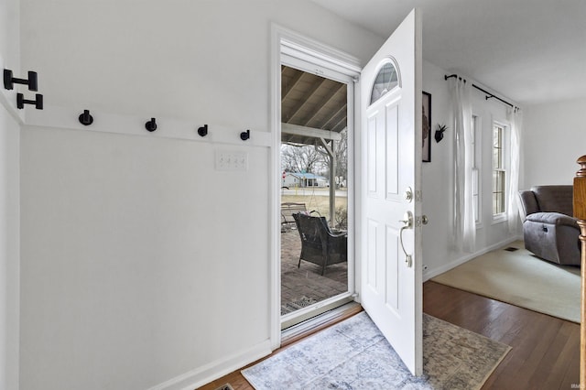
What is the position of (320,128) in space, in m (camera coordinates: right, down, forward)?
(0.23, -0.57, 2.38)

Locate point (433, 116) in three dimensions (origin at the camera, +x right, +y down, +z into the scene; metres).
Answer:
(1.65, -0.92, 3.25)

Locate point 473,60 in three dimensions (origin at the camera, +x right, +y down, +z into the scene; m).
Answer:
(2.07, -1.54, 3.17)

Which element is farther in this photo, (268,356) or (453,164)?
(453,164)

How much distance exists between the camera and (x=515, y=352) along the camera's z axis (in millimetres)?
1826

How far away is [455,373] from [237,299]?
1341mm

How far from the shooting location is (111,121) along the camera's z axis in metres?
1.27

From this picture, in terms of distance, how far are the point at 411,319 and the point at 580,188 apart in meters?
1.02

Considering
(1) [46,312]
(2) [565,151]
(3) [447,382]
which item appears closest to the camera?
(1) [46,312]

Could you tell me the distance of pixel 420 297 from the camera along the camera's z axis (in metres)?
1.55

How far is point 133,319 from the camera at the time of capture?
135cm

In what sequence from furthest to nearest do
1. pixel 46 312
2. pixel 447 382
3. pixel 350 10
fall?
pixel 350 10 > pixel 447 382 > pixel 46 312

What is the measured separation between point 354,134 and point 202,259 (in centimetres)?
170

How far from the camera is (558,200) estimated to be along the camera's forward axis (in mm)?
4270

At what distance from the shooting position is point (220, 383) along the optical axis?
155 cm

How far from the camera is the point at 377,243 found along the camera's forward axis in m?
2.10

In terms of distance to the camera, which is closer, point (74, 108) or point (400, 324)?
point (74, 108)

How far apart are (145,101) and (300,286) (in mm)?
1737

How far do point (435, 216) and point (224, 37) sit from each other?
9.43 feet

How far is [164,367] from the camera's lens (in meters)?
1.43

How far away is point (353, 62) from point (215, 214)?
1695 mm

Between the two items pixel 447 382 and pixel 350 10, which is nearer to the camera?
pixel 447 382

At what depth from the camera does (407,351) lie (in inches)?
63.4
